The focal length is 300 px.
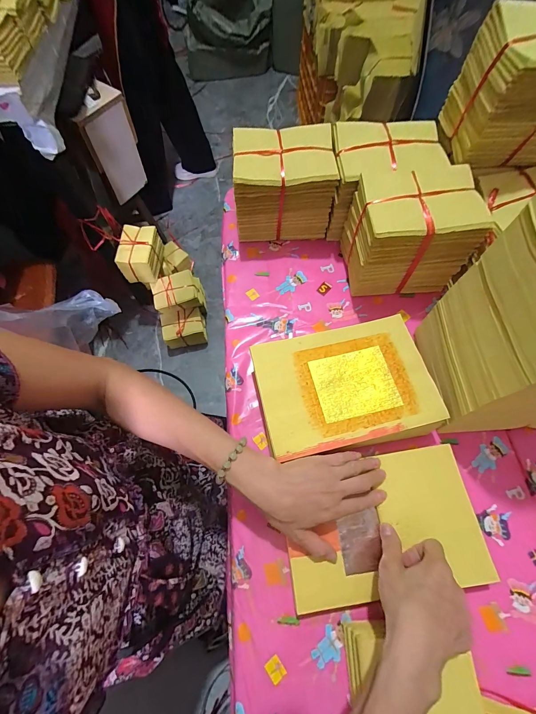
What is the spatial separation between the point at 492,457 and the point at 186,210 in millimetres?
1632

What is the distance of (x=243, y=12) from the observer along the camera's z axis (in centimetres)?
160.2

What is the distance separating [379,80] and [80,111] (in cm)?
99.2

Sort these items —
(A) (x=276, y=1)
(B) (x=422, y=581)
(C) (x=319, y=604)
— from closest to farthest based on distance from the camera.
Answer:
1. (B) (x=422, y=581)
2. (C) (x=319, y=604)
3. (A) (x=276, y=1)

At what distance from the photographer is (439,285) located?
0.501 metres

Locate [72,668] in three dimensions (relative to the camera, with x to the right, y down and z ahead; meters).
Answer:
(-0.130, 0.208, 0.200)

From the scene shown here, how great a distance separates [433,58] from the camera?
86.3cm

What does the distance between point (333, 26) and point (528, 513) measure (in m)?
1.727

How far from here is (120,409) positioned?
0.329 metres

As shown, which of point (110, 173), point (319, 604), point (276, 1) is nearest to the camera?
point (319, 604)

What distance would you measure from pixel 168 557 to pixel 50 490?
263mm

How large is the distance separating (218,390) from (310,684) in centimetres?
97.6

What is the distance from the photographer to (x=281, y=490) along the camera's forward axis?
32.5cm

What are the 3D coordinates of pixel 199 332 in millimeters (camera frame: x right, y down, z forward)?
(-275, -100, 1212)

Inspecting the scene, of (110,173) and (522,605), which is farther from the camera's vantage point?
(110,173)

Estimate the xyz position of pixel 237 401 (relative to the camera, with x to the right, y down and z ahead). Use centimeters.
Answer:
(-4.7, 6.7, 45.4)

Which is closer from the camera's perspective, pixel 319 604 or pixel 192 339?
pixel 319 604

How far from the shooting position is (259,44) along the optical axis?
1.762 meters

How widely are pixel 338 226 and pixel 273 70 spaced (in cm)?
197.7

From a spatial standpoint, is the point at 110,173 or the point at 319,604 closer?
the point at 319,604

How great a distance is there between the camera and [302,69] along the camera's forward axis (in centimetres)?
159.3

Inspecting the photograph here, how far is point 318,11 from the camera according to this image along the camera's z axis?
1.221m

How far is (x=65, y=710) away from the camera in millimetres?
190
